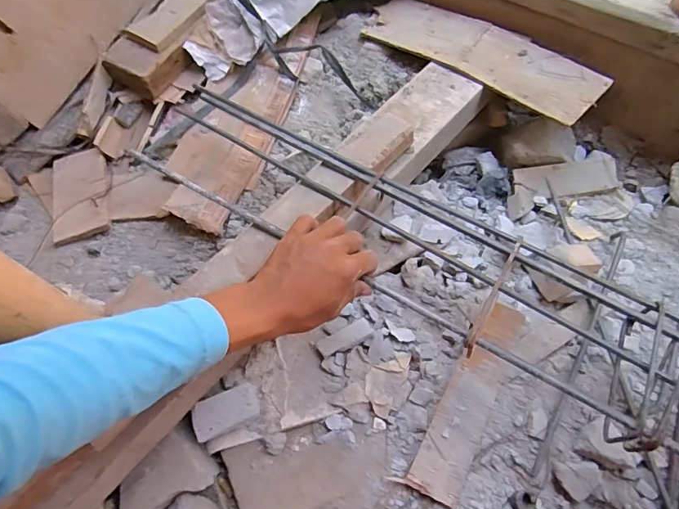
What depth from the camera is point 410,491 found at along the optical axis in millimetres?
548

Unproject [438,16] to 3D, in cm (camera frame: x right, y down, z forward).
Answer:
(17.4, -41.6, 79.4)

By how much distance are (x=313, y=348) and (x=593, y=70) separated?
0.59 metres

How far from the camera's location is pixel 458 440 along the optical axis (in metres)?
0.55

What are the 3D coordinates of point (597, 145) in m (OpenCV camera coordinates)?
(0.448, -0.190, 0.774)

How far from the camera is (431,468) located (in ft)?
1.76

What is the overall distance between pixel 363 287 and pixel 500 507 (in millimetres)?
304

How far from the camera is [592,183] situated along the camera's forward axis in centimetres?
71.2

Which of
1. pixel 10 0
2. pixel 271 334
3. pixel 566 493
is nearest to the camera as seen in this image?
pixel 271 334

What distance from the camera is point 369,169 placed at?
595 mm

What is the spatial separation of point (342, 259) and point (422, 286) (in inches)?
9.06

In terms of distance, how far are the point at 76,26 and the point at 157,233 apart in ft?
1.35

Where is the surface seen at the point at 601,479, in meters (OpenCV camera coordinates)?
(0.307, 0.262, 0.526)

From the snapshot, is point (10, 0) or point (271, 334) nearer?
point (271, 334)

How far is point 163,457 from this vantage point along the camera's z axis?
0.54m

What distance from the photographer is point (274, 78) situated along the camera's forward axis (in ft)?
2.70

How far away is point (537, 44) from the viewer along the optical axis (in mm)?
733

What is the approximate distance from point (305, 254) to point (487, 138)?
0.46 metres

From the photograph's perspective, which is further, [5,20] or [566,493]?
[5,20]

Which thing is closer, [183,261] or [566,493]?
[566,493]

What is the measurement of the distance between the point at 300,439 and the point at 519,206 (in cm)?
45.9

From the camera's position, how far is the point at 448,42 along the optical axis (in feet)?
2.48

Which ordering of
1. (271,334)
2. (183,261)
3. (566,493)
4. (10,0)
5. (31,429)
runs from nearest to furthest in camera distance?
(31,429) → (271,334) → (566,493) → (183,261) → (10,0)
